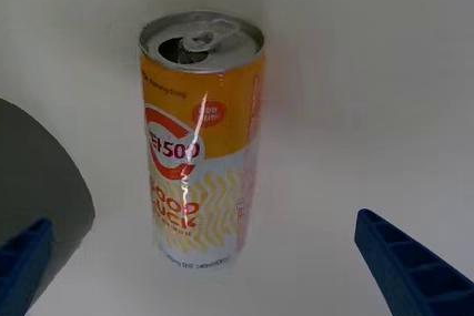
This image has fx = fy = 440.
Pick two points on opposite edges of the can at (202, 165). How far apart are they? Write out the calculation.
Physical size ≈ 13.1 cm
Edges: (202, 11), (202, 267)
Size in the image = 267 - 11 = 256 px
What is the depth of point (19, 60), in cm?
29.9
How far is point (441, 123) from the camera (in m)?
0.179
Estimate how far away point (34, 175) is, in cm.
30.8
